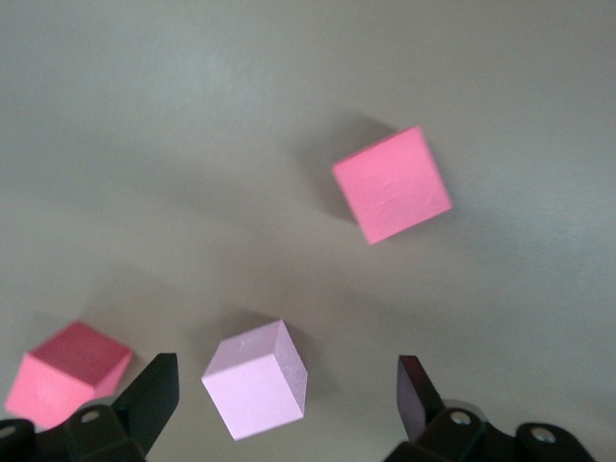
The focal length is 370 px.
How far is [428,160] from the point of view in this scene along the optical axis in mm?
238

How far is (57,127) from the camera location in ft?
1.01

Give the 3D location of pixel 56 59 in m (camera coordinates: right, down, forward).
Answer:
(-0.204, -0.141, 0.296)

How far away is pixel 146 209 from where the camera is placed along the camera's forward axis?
0.32 m

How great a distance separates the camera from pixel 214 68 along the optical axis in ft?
0.95

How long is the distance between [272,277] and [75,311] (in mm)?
193

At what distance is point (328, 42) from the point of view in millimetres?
281

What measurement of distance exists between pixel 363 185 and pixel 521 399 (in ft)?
0.87

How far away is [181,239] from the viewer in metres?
0.33

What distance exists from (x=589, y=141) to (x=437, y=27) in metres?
0.15

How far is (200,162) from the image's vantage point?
1.012 feet

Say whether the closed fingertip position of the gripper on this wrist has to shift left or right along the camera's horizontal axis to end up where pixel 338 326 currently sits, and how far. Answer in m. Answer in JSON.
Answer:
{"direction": "right", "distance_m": 0.035}

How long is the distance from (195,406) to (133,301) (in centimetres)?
12.2

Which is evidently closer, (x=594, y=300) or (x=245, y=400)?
(x=245, y=400)

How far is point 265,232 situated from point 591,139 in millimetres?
268

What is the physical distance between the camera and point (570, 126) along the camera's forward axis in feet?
0.94

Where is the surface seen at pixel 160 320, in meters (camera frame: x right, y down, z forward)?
(-0.141, 0.080, 0.347)

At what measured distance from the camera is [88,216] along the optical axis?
326 mm

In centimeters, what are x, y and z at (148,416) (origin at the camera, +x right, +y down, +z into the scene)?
(-5.5, 6.1, 12.4)

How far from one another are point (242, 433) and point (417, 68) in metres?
0.32

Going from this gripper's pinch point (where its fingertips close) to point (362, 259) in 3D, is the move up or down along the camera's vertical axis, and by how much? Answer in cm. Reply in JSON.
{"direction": "up", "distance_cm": 4.1}

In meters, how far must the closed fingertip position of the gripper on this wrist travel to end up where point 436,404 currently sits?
0.07

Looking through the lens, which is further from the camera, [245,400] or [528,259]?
[528,259]

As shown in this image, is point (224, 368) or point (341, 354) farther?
point (341, 354)

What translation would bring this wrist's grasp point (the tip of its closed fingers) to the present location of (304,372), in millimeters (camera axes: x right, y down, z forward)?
(5, 63, 177)
